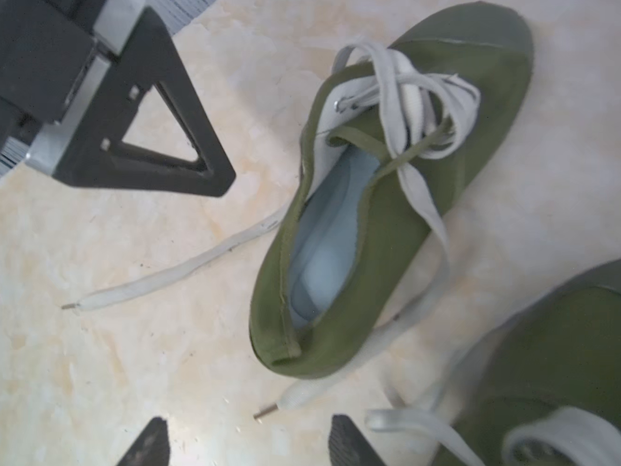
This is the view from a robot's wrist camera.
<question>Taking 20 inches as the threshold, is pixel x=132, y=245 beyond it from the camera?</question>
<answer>No</answer>
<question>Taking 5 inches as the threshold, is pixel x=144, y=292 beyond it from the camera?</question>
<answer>Yes</answer>
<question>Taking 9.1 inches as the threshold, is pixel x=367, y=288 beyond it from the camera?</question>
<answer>No</answer>
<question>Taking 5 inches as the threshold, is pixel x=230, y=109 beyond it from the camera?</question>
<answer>Yes</answer>
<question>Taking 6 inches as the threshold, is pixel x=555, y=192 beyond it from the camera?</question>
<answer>Yes</answer>
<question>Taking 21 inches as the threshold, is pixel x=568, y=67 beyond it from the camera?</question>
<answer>No</answer>
